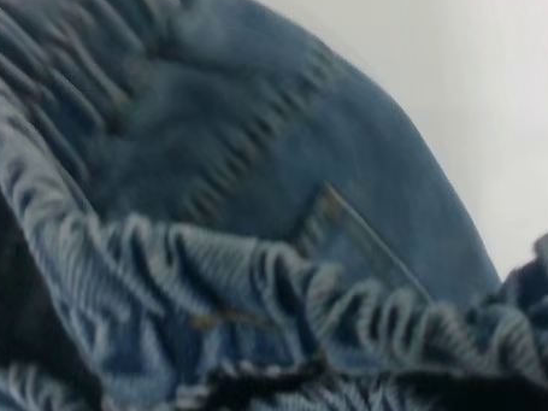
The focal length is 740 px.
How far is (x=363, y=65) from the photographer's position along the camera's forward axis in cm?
27.5

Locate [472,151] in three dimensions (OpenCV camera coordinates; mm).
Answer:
(89, -24, 327)

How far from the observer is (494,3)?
306 mm

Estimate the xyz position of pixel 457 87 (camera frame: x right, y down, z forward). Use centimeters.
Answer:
(7.7, -5.0, 30.8)

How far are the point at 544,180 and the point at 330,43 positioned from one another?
16.4 cm

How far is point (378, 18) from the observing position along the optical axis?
27.2 cm

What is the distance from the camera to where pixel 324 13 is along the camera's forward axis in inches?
10.11

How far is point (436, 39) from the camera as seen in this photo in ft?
0.96

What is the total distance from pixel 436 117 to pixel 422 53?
0.097 ft

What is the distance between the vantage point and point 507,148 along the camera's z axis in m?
0.34

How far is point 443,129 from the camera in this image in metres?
0.31

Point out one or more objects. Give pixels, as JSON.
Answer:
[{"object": "waistband", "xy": [290, 307]}]

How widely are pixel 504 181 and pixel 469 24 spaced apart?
84 mm

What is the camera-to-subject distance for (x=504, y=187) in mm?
349
